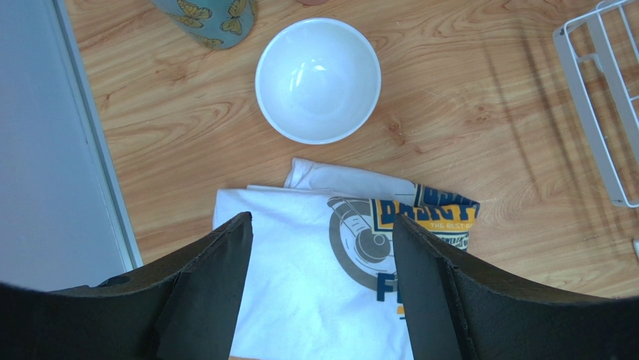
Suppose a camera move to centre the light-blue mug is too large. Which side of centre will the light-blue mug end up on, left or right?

right

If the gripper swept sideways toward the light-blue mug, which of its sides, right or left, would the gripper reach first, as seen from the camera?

right

